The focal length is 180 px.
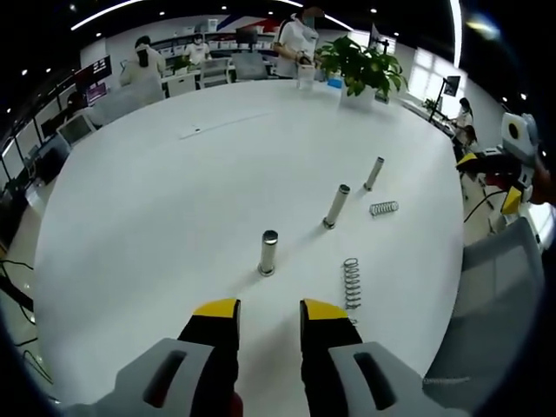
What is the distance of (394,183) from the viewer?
0.29m

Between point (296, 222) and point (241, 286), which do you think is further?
point (296, 222)

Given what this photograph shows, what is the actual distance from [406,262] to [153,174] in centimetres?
40.5

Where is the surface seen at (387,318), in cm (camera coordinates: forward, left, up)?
(14.1, -11.7, -10.4)

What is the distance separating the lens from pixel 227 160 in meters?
0.29

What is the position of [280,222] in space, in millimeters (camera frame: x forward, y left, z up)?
(212, -7, -7)

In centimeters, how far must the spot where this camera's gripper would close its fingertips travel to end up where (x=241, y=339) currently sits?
5.6

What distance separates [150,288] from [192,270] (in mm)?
52

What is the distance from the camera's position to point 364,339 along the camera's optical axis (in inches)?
5.09

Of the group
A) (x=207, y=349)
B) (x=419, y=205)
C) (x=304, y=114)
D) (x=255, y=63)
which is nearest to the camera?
(x=207, y=349)

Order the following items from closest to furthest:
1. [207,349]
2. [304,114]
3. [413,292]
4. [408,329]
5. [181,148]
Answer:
[207,349]
[408,329]
[413,292]
[181,148]
[304,114]

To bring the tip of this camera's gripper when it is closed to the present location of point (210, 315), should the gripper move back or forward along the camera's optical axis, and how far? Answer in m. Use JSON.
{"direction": "back", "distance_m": 0.030}

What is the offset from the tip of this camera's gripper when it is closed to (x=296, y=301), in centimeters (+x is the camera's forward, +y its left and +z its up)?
(3.9, -1.7, -1.9)

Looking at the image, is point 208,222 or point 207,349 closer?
point 207,349

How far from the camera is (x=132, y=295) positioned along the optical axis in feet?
0.45

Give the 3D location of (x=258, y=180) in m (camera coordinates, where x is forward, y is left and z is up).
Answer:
(0.259, 0.022, 0.053)

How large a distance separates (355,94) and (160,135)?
69.6 cm

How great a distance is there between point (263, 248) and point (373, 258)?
0.14m

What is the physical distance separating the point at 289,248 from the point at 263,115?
1.307 feet

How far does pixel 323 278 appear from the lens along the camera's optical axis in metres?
0.17

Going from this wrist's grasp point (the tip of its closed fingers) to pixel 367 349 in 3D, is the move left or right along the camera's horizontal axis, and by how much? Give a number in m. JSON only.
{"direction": "right", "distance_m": 0.035}

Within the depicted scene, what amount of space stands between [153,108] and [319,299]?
896 millimetres

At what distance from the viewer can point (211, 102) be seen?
0.54 meters

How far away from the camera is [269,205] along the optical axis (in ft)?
0.75

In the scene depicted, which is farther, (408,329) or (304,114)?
(304,114)

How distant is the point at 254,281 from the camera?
165mm

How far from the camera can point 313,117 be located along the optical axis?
1.517 ft
